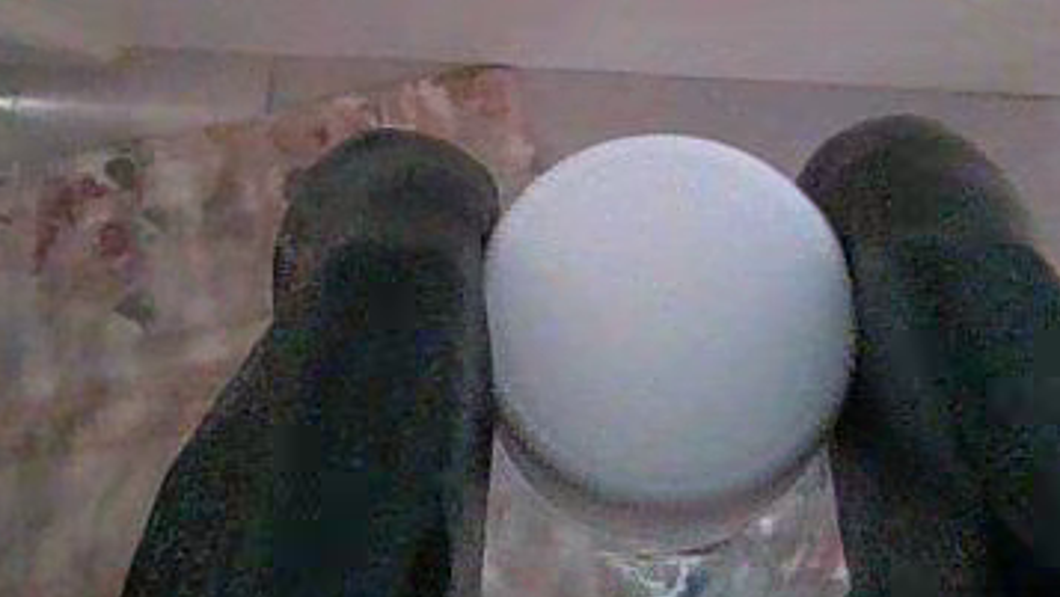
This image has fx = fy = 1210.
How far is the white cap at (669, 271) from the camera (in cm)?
8.8
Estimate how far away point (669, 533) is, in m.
0.079
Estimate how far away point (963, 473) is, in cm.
6.3
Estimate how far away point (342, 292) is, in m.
0.071
